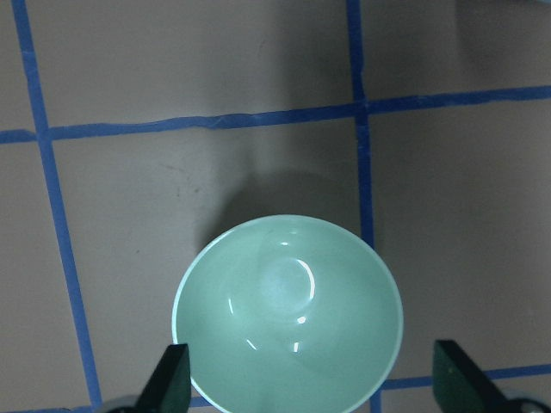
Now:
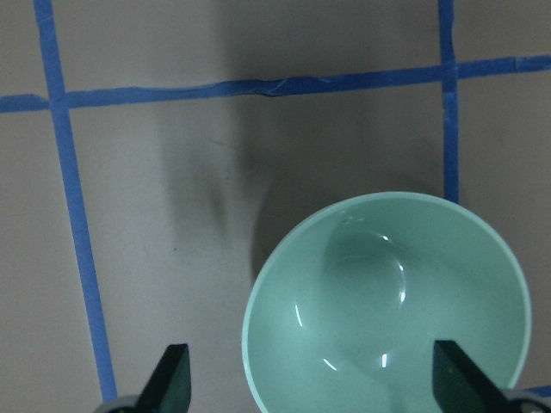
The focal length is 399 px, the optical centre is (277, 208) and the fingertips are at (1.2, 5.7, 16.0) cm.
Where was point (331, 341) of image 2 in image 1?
[256, 328]
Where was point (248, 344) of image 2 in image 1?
[177, 325]
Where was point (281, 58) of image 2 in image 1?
[219, 99]
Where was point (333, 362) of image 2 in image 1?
[258, 346]
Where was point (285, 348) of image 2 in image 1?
[220, 332]
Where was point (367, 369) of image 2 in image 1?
[284, 352]
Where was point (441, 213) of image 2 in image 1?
[338, 235]
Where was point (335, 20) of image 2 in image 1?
[263, 67]
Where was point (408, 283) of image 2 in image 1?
[317, 286]
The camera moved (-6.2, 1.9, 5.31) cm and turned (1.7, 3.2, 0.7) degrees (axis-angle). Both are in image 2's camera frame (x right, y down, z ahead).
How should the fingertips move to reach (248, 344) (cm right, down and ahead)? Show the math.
Same point in image 1: (177, 325)
Lens distortion: small
Without the rotation = (177, 325) rotated by (-1.7, -3.2, -0.7) degrees = (153, 341)
Shift in x = 153 − 248 = -95 px
Pixels from centre = 153 − 277 = -124 px
Depth = (focal length × move right − pixels from centre × move ahead) / shift = (399 × (-6.2) − (-124) × 5.31) / (-95) = (-2473.8 − (-658.44)) / (-95) = -1815.36 / (-95) = 19.1 cm
Right of the camera = (x − centre x) × depth / focal length = (248 − 277) × 19.1 / 399 = -1.4 cm
Down from the camera = (y − centre y) × depth / focal length = (344 − 208) × 19.1 / 399 = 6.5 cm
Offset = (right, down, depth) − fingertips = (-1.4, 6.5, 19.1) − (1.2, 5.7, 16.0) = (-2.6, 0.8, 3.1) cm
Between the fingers? no
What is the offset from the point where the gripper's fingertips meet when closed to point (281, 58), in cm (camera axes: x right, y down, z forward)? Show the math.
Same point in image 1: (219, 99)
Lens distortion: small
Without the rotation = (219, 99) rotated by (-1.7, -3.2, -0.7) degrees = (195, 111)
Shift in x = 195 − 281 = -86 px
Pixels from centre = 195 − 277 = -82 px
Depth = (focal length × move right − pixels from centre × move ahead) / shift = (399 × (-6.2) − (-82) × 5.31) / (-86) = (-2473.8 − (-435.42)) / (-86) = -2038.38 / (-86) = 23.7 cm
Right of the camera = (x − centre x) × depth / focal length = (281 − 277) × 23.7 / 399 = 0.2 cm
Down from the camera = (y − centre y) × depth / focal length = (58 − 208) × 23.7 / 399 = -8.9 cm
Offset = (right, down, depth) − fingertips = (0.2, -8.9, 23.7) − (1.2, 5.7, 16.0) = (-1.0, -14.6, 7.7) cm
Between the fingers? no
